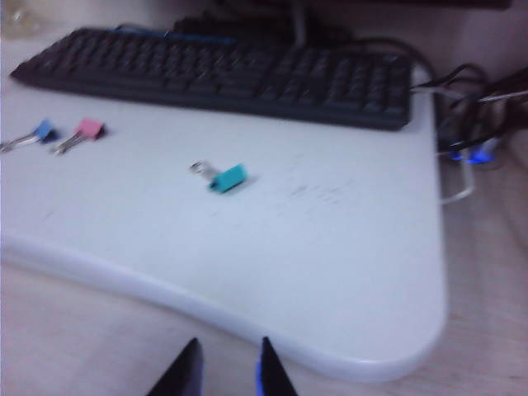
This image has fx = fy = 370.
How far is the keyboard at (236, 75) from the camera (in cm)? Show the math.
Physical span: about 42.6 cm
Edge pixels: (35, 56), (409, 93)
Apparent span = sqrt((409 - 35)^2 + (93 - 56)^2) = 376 px
Distance = focal length * physical span / apparent span = 370 * 42.6 / 376 = 41.9 cm
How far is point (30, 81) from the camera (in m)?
0.420
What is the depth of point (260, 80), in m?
0.392
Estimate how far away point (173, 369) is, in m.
0.083
